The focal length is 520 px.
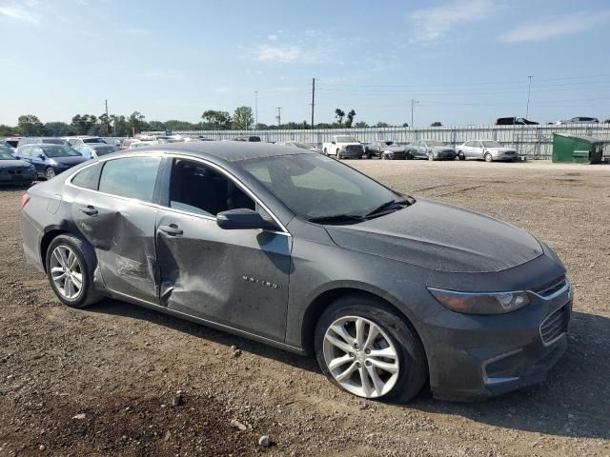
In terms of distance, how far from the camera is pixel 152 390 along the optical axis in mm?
3479

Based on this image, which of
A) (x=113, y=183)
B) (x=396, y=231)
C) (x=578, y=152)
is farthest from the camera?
(x=578, y=152)

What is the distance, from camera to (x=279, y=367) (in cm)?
379

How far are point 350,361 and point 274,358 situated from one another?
31.7 inches

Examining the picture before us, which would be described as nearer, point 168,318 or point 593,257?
point 168,318

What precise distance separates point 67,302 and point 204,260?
76.7 inches

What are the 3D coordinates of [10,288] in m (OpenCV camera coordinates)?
(-3.13, 0.64, 5.48)

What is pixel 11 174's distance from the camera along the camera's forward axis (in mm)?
16344

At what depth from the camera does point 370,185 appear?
182 inches

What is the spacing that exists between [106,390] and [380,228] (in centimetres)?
216

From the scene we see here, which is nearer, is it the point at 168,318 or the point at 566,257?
the point at 168,318

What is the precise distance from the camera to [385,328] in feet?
10.3

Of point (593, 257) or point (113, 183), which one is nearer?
point (113, 183)

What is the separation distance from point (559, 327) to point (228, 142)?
307 centimetres

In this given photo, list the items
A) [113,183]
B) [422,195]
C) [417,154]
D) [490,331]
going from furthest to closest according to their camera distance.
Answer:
[417,154] > [422,195] > [113,183] > [490,331]

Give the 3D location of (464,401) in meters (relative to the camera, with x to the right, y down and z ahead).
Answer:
(0.95, 1.03, 3.07)

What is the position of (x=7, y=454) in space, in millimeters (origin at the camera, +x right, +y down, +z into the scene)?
(-1622, 1233, 2809)

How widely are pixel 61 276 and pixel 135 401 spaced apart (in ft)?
6.99

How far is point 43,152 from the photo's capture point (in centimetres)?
1870

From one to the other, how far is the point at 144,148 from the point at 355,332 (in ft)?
8.35

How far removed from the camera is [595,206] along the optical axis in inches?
451

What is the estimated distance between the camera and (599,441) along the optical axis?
2.88 m

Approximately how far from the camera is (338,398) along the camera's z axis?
336 cm
